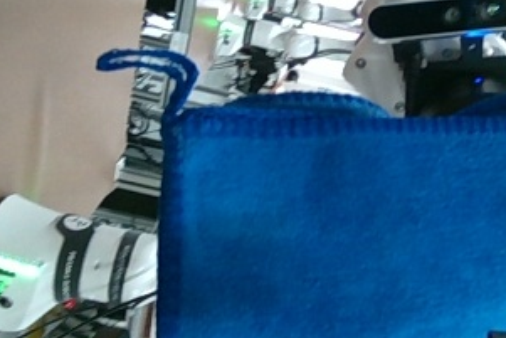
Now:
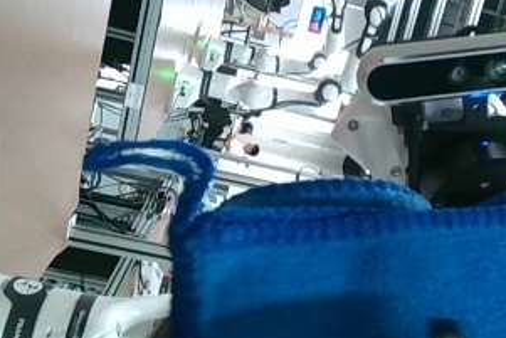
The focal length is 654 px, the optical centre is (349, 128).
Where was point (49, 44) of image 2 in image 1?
out of view
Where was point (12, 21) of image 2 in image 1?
out of view
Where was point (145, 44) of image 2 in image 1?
out of view
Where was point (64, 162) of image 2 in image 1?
[112, 107]
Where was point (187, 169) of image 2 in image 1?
moved
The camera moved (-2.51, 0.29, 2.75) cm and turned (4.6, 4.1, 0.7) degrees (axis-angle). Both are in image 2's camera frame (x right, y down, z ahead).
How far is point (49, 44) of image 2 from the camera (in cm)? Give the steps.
Same point in image 1: out of view, so can't triangulate
Depth: about 110.9 cm
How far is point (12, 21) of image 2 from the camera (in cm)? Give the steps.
Same point in image 1: out of view, so can't triangulate
Depth: about 93.0 cm
